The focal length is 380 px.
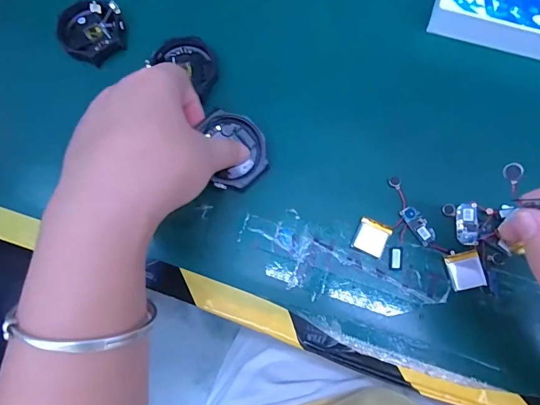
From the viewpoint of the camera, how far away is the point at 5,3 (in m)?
0.338

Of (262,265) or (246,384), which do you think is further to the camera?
(246,384)

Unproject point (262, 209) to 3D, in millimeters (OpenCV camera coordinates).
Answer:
(-6, 5, 263)

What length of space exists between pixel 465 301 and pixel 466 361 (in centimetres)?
3.7

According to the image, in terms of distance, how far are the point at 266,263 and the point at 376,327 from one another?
82 millimetres

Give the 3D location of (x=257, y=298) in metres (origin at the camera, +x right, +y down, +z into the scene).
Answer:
(-0.008, 0.064, 0.246)

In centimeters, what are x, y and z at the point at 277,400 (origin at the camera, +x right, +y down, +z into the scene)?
(0.7, 19.5, 36.4)

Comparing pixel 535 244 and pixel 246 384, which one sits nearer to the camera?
pixel 535 244

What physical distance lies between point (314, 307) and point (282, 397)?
174 millimetres

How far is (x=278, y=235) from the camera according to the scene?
259 millimetres

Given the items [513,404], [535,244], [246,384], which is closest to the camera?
[535,244]

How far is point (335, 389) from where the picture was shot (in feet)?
1.186

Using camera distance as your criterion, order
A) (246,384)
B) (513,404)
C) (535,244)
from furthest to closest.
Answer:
(246,384) → (513,404) → (535,244)

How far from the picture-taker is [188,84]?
0.249 meters

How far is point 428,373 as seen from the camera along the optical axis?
0.232m

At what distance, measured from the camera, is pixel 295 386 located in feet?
1.211

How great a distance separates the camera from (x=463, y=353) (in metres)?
0.235

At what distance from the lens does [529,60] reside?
10.86 inches

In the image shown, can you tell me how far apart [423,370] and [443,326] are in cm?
3.0

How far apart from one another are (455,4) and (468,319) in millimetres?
237

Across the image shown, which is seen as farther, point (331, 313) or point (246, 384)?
point (246, 384)

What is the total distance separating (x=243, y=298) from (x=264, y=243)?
0.128 ft

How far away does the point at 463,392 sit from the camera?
0.228 m
